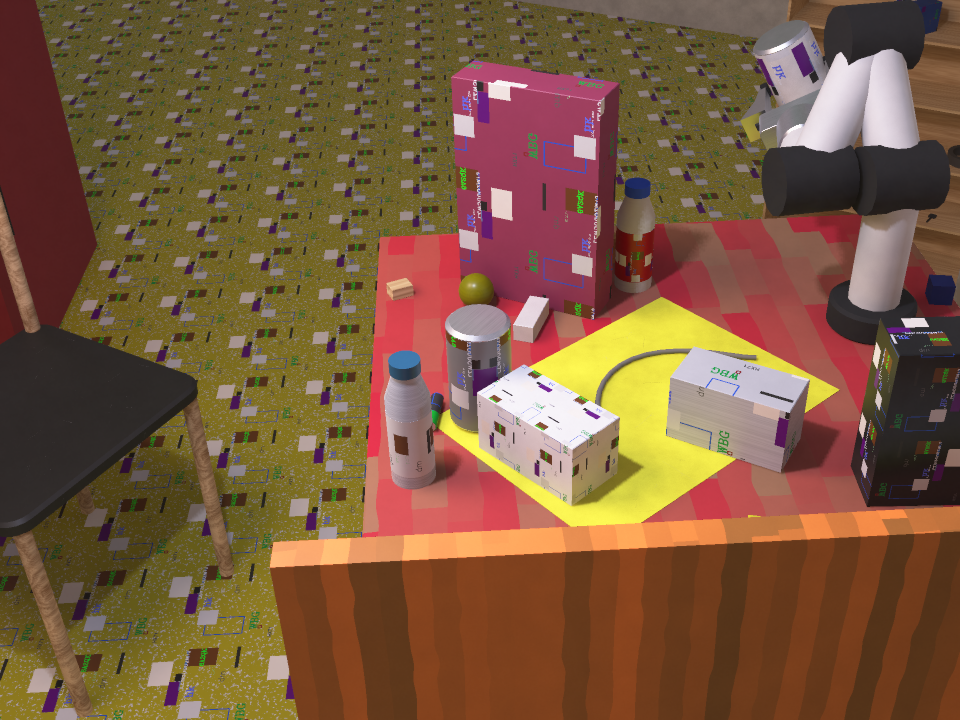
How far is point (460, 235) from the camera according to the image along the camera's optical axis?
139.9cm

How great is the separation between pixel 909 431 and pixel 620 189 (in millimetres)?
2602

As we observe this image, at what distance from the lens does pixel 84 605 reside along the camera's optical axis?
2.223 m

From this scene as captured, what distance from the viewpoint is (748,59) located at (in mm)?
4431

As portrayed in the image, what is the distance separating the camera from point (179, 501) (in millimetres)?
2460

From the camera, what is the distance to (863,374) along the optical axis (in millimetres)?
1270

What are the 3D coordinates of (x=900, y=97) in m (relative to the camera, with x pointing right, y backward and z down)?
(0.445, -1.226, -0.278)

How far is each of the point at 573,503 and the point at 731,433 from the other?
0.176 metres

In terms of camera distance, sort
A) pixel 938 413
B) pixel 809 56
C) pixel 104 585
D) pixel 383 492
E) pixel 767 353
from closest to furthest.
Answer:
pixel 938 413
pixel 383 492
pixel 767 353
pixel 809 56
pixel 104 585

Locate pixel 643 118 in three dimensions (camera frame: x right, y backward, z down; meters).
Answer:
(0.566, -4.010, -0.837)

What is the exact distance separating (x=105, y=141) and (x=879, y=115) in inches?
129.56

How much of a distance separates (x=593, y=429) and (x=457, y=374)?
15.9cm

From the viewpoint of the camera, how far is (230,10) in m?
5.098

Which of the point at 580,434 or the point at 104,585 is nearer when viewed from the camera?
the point at 580,434

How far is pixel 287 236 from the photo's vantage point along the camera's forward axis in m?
3.398

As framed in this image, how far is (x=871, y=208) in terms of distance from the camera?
1222 mm

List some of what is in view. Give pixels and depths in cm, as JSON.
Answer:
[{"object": "can", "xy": [475, 357], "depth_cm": 114.6}, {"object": "block", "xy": [531, 319], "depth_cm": 134.1}]
